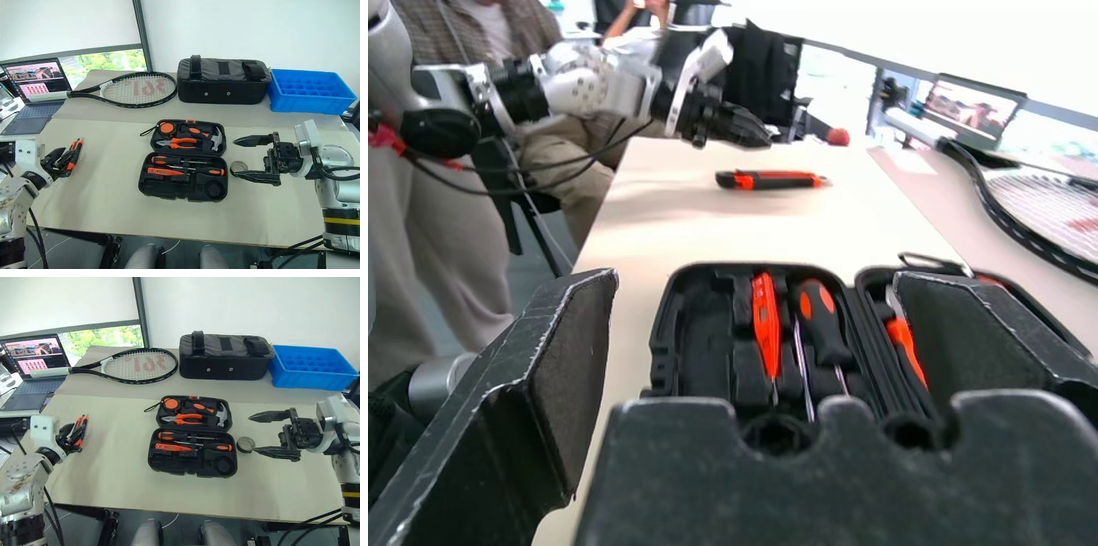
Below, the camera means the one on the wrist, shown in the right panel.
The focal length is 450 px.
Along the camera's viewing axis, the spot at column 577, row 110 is 434 mm out.
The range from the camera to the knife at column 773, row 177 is 572 mm.
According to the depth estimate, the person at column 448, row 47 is 1068 mm from the camera.
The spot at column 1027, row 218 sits 533 mm from the camera.
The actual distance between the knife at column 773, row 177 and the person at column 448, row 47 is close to 976 mm.
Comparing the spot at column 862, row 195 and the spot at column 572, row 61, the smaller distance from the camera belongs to the spot at column 572, row 61.
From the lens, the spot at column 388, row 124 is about 361 mm away.
